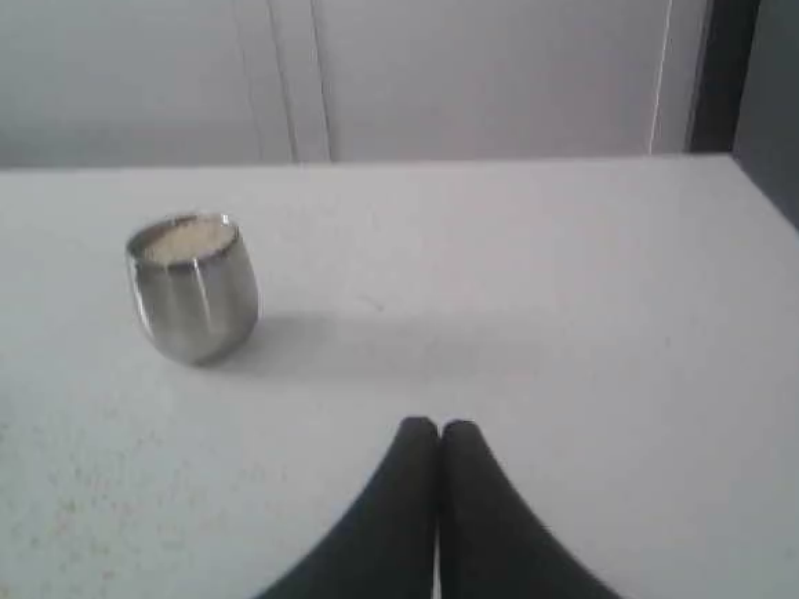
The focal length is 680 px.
[request] Please work out how wide the cup @ (195, 289) is.
(a) 46 mm (b) 116 mm (c) 29 mm (d) 73 mm
[reply] d
[request] Give the depth of the cup @ (195, 289) relative to the camera.
(a) 409 mm (b) 101 mm (c) 203 mm (d) 821 mm
[reply] a
